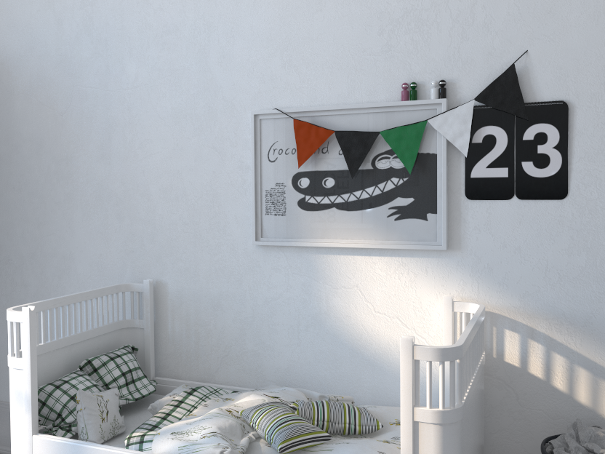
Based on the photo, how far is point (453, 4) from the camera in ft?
6.89

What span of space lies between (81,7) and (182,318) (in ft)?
4.43

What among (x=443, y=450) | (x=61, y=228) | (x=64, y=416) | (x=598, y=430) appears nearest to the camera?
(x=443, y=450)

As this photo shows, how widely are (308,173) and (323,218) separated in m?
0.17

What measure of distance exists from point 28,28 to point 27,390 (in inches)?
63.2

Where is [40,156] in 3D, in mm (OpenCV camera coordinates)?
(-1138, -308, 2752)

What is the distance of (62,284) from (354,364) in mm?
1315

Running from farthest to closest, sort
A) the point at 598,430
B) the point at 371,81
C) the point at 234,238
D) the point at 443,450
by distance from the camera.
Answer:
1. the point at 234,238
2. the point at 371,81
3. the point at 598,430
4. the point at 443,450

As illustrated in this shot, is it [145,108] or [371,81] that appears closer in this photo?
[371,81]

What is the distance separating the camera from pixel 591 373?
2.02 m

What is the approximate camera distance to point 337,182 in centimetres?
225

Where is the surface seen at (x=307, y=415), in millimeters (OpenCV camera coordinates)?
(13, 550, 1901)

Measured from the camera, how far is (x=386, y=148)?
2181mm

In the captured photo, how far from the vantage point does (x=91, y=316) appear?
2.39 meters

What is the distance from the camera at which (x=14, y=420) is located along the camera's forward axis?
6.54 ft

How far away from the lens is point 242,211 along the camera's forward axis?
2415mm

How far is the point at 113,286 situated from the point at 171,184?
1.50 feet

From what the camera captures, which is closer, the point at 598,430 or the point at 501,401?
the point at 598,430

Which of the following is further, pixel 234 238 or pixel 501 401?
pixel 234 238

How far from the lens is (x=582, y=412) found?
6.67ft

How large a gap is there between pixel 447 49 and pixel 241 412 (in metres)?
1.32

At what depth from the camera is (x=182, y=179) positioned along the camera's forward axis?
8.21 feet

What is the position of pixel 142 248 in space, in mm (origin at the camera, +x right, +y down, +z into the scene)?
(-645, 87, 2585)
